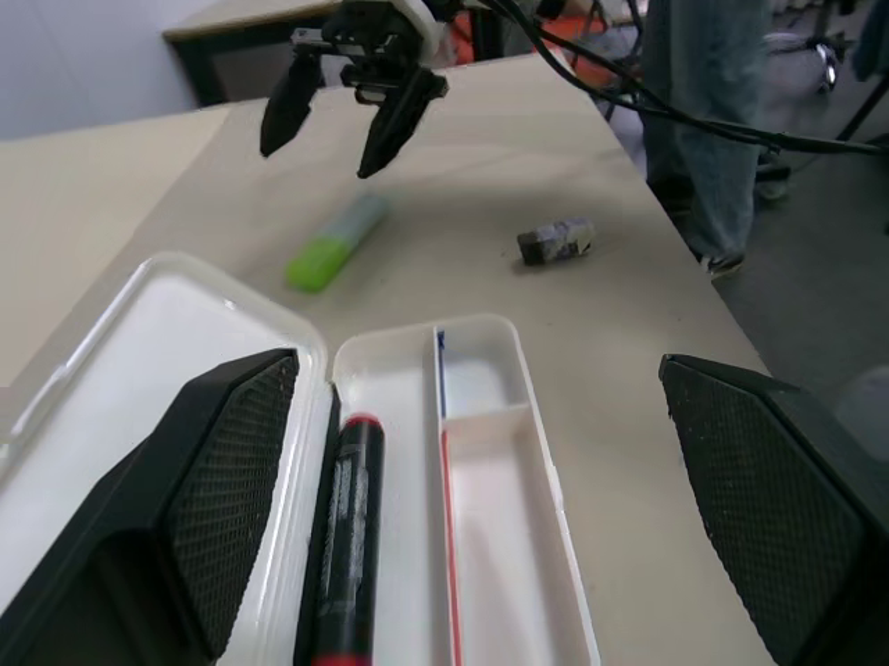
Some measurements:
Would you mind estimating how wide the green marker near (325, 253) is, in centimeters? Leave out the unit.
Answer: 2.2
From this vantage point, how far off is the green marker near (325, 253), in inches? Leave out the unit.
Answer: 12.3
